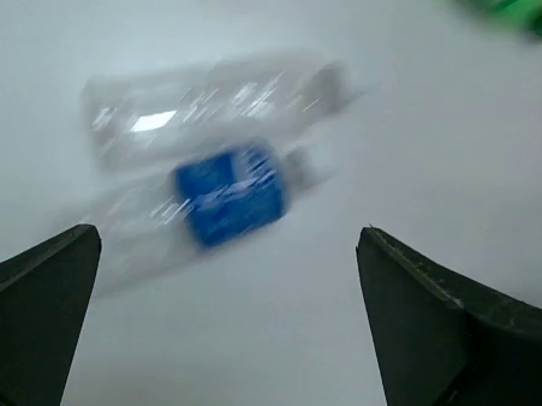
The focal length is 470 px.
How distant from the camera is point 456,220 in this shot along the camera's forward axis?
430mm

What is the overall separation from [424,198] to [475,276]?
8.5 cm

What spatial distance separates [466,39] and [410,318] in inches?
15.96

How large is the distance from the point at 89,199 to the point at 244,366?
179mm

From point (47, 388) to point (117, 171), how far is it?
26.3 centimetres

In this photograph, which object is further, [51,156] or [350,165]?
[350,165]

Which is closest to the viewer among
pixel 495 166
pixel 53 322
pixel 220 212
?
pixel 53 322

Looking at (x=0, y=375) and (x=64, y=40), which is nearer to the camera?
(x=0, y=375)

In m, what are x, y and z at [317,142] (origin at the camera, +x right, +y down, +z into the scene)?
(0.039, -0.051, 0.399)

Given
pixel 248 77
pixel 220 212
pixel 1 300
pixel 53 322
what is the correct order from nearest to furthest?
pixel 1 300 → pixel 53 322 → pixel 220 212 → pixel 248 77

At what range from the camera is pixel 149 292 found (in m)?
0.362

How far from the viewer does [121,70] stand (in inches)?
14.16

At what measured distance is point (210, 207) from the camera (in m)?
0.329

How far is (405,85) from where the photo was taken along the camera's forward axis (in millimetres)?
421

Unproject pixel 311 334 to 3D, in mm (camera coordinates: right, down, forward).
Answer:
(33, 108, 394)

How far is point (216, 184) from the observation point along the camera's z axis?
33.2 cm

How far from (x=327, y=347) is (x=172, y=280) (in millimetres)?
140

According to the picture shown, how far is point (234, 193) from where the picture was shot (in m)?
0.334

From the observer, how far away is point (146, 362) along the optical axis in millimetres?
361

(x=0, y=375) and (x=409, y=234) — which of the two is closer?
(x=0, y=375)

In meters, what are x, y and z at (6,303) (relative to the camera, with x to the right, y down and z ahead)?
(-0.053, 0.020, 0.092)

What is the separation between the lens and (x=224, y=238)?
1.109 feet

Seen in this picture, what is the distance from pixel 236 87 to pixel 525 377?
13.59 inches
